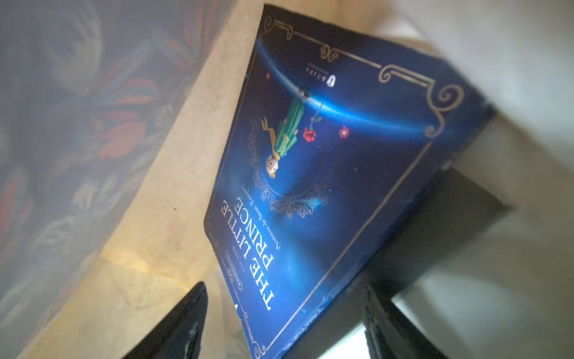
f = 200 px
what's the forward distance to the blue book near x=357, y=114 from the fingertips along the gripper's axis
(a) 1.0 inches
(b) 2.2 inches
(a)
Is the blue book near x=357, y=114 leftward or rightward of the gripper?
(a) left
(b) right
(b)
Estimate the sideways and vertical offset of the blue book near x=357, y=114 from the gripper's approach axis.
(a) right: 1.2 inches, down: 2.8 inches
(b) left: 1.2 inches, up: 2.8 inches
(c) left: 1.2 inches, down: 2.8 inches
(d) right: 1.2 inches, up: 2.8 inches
(d)
